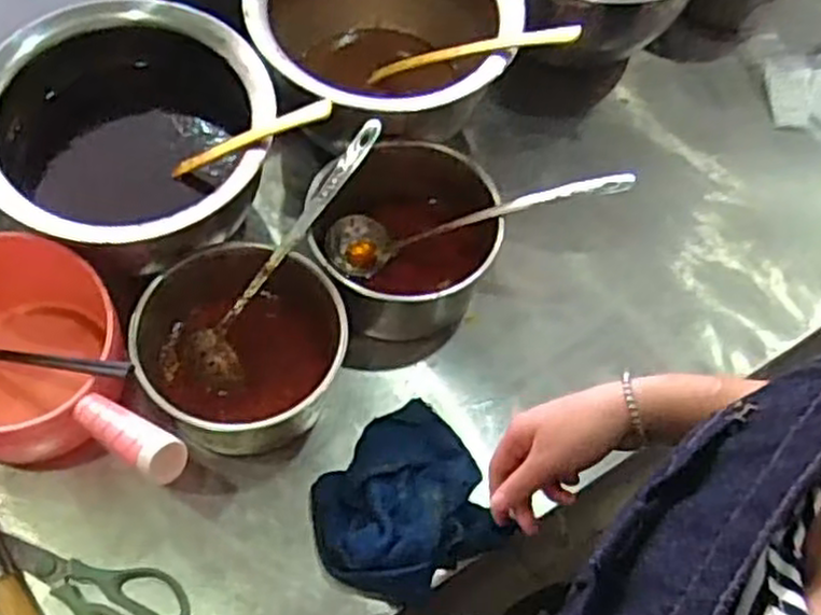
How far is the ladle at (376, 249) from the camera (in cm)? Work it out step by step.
Edges: (329, 234), (632, 185)
Actual size ≈ 27.4 cm
Size in the image = √((632 − 329)² + (234 − 185)²) = 307 px
Focal length ≈ 800 px
Distance from the camera = focal length × actual size ÷ size in the image = 800 × 27.4 ÷ 307 = 71.4 cm
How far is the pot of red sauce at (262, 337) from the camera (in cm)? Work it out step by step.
Edges: (127, 342), (348, 342)
Actual size ≈ 19.2 cm
Size in the image = 348 − 127 = 221 px
Distance from the camera = focal length × actual size ÷ size in the image = 800 × 19.2 ÷ 221 = 69.5 cm
